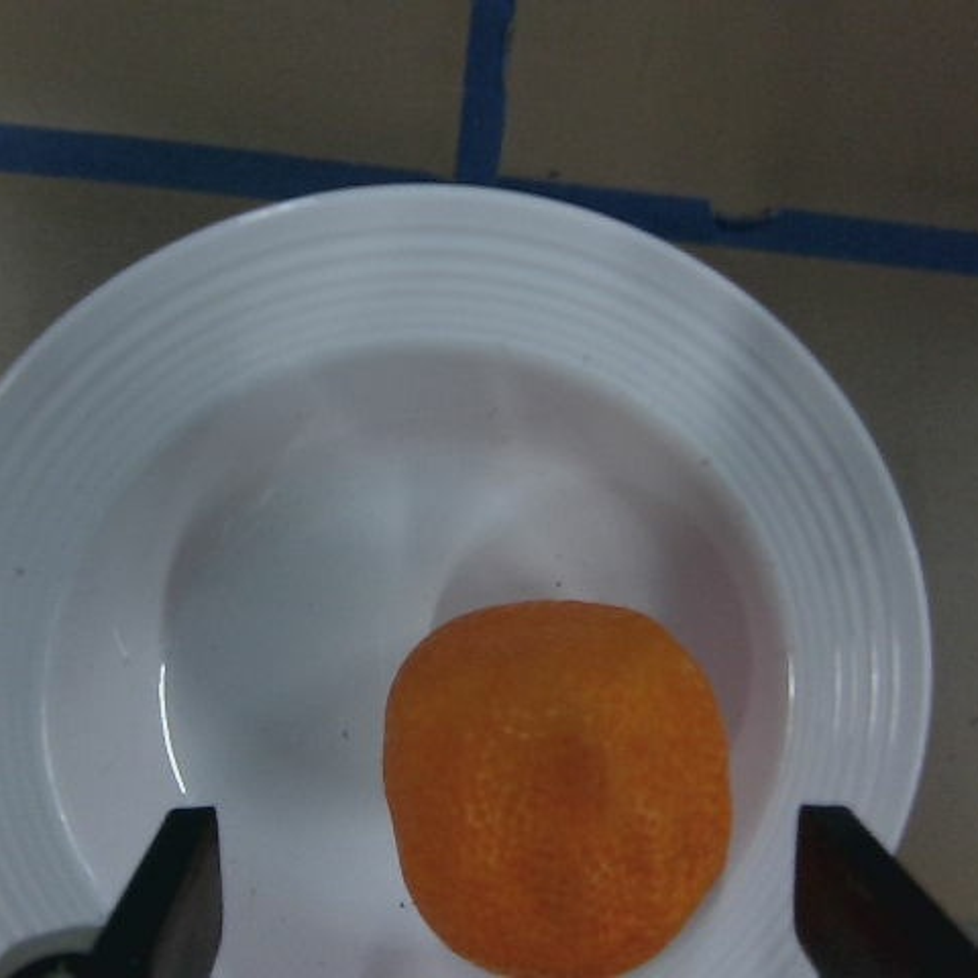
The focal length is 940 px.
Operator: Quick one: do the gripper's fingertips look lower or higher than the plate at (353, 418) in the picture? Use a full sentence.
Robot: In the picture, the gripper's fingertips appear lower than the plate at (353, 418).
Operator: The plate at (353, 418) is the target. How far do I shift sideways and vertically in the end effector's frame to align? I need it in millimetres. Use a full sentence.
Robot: It's 29 millimeters left and 68 millimeters up in the gripper's frame.
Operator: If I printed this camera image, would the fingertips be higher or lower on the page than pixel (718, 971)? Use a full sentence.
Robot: In the camera image, the fingertips appear higher than pixel (718, 971).
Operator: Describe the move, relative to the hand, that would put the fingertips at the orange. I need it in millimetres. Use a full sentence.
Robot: In gripper coordinates, the offset from the fingertips to the orange is 14 millimeters right, 6 millimeters up and 27 millimeters forward.
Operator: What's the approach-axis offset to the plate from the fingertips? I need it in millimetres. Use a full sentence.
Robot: Along the gripper's pointing direction, the plate lies ahead of the fingertips by 67 millimeters.
